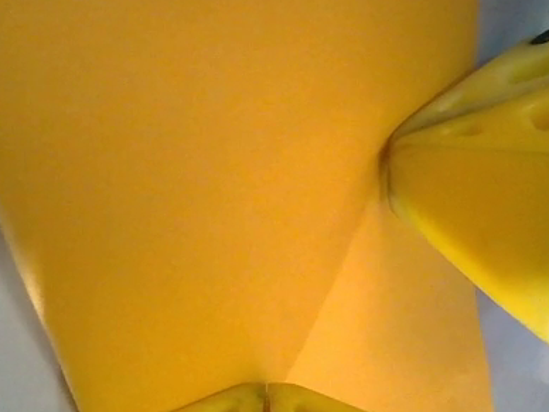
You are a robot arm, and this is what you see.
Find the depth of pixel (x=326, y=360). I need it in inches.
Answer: 4.2 inches
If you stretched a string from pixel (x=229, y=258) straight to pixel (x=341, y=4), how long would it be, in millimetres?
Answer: 41 millimetres
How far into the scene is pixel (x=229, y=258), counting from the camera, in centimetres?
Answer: 8.0 centimetres
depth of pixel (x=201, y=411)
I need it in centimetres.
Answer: 8.0 centimetres
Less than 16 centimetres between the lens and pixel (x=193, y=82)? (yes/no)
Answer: yes
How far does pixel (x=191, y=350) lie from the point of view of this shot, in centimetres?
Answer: 7.9 centimetres
